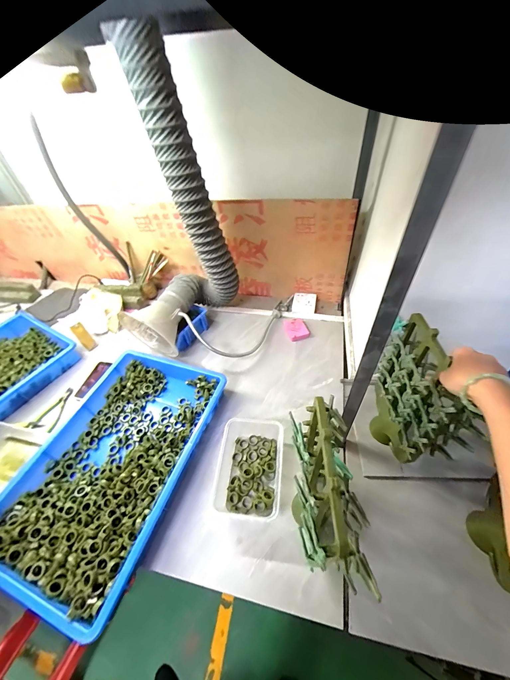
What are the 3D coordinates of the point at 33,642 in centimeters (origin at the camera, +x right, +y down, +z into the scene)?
(-81.9, 112.0, 98.7)

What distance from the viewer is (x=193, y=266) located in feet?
3.656

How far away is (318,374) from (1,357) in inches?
42.79

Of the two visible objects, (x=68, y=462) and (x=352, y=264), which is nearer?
(x=68, y=462)

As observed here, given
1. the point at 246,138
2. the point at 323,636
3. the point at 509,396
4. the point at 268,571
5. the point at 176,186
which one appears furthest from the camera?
the point at 323,636

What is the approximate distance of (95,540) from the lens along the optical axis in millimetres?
549

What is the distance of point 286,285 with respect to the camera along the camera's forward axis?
1079 mm

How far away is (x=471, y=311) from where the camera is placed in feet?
2.001

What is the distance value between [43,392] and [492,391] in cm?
116.7

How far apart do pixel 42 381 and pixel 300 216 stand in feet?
3.283

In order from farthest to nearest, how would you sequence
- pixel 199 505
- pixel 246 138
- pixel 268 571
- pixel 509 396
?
1. pixel 246 138
2. pixel 199 505
3. pixel 268 571
4. pixel 509 396

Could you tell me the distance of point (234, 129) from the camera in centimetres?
86.4

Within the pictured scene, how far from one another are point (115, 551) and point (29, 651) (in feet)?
3.572

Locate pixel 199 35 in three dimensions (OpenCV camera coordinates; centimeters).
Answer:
(-14.2, -77.8, 68.1)

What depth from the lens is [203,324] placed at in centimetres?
98.6

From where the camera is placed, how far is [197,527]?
602 millimetres

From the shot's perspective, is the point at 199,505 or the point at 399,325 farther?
the point at 199,505

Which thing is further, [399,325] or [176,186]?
[176,186]

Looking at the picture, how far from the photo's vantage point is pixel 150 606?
1032 mm

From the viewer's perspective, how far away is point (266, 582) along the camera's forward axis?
53.1cm

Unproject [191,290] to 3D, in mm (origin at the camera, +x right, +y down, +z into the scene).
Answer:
(-219, -170, 920)

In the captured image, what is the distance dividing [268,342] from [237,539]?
0.577 meters

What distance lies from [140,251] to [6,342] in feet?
2.019
